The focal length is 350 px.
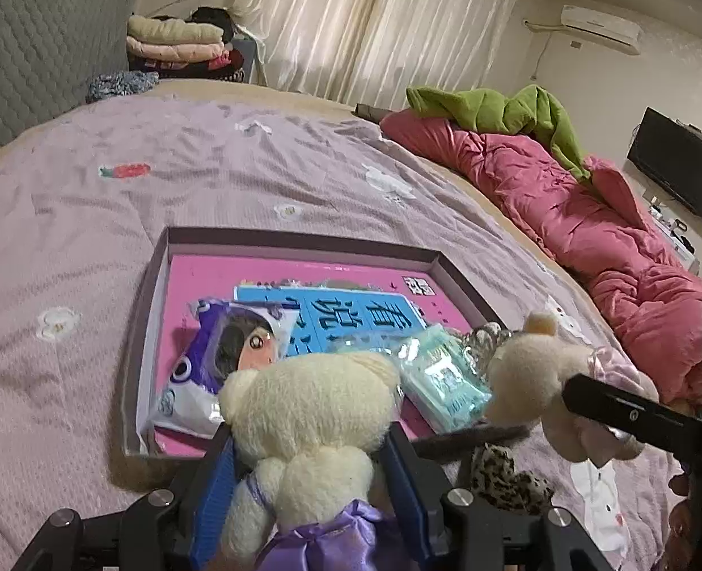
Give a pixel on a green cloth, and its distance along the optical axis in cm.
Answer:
(497, 105), 96.8 cm

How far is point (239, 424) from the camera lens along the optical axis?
9.9 cm

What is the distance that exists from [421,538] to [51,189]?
1.589ft

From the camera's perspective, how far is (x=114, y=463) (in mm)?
132

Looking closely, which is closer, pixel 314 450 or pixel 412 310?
pixel 314 450

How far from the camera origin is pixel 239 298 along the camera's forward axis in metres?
0.275

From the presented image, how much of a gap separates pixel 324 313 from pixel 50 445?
0.226 metres

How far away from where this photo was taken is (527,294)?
1.548ft

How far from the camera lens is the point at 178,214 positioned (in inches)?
13.64

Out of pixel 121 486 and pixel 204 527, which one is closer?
pixel 204 527

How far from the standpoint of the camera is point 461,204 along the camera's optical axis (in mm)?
654

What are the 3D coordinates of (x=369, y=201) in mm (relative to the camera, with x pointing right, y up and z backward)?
(29, 124, -507)

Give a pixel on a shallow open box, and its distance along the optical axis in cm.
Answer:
(305, 239), 34.2 cm

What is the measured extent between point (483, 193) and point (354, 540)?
3.344ft

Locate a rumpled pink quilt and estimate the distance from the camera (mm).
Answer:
(593, 227), 715 mm

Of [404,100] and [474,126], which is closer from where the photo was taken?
[474,126]

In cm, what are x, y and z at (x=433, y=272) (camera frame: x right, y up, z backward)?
(9.8, 1.7, -40.7)

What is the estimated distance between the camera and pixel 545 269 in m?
0.612

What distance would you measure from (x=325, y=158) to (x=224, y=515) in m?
0.611

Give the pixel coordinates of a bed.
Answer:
(33,296)

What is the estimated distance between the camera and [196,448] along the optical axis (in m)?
0.153
